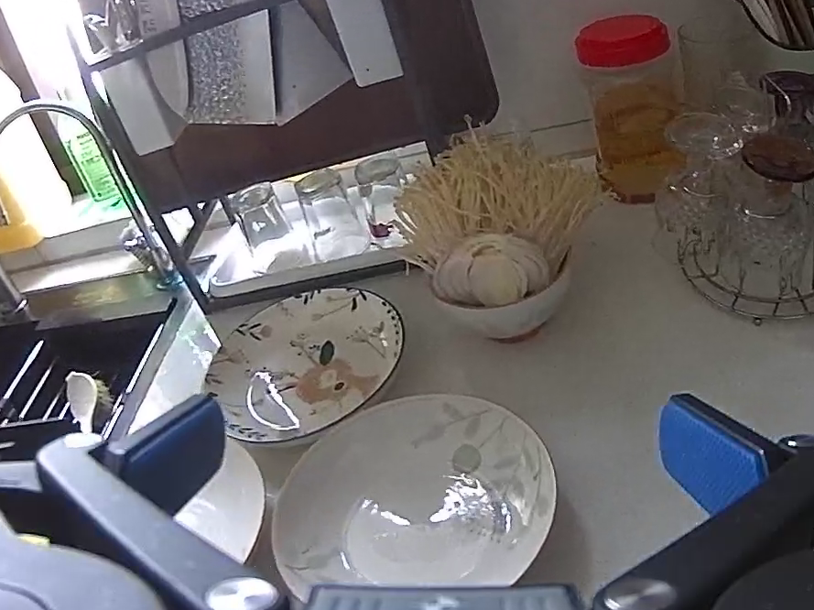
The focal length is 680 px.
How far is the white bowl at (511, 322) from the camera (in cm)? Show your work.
Actual span ≈ 9.1 cm
Edges: (444, 313), (563, 298)
Span in pixels = √((563 - 444)² + (313 - 298)²) = 120 px
Distance = focal length · actual span / span in pixels = 680 · 9.1 / 120 = 51.6 cm
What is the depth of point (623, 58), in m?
0.601
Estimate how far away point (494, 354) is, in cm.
54.3
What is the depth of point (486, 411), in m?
0.454
